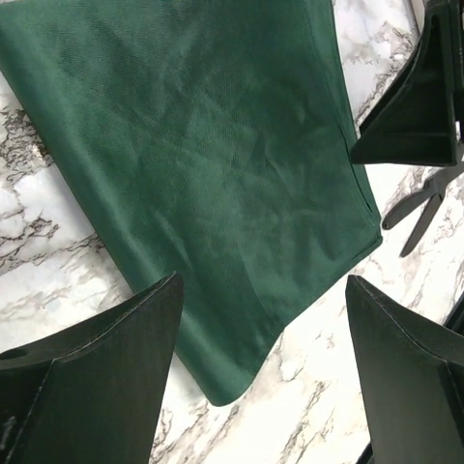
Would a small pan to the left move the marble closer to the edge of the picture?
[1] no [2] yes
1
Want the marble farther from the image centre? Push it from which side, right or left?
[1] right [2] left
1
